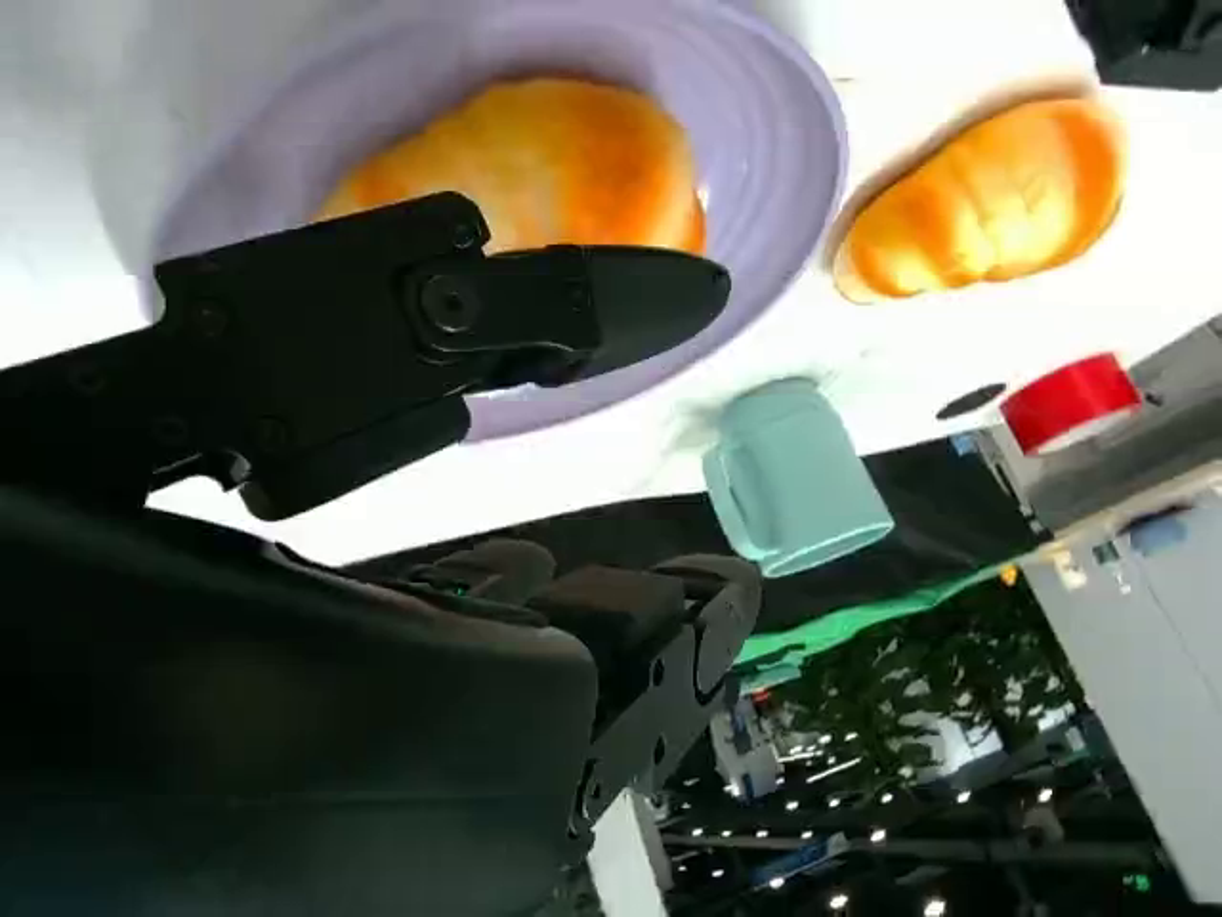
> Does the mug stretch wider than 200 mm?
nope
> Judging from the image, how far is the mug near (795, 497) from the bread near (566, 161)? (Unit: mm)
about 268 mm
